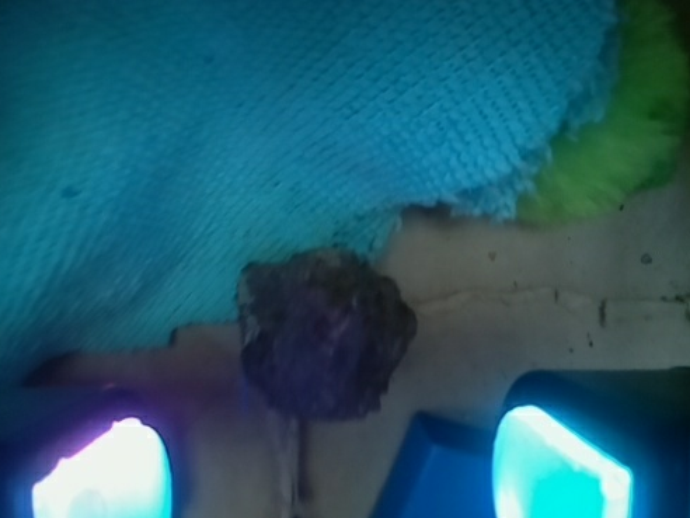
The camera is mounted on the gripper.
The straight-line distance between pixel column 276, row 440 and the blue block at column 429, row 501 is 3.5 centimetres.
Measured from the camera, the blue block at column 429, row 501 is 9.9 centimetres away.
The camera is separated from the teal cloth at column 241, row 121 by 6.8 centimetres.
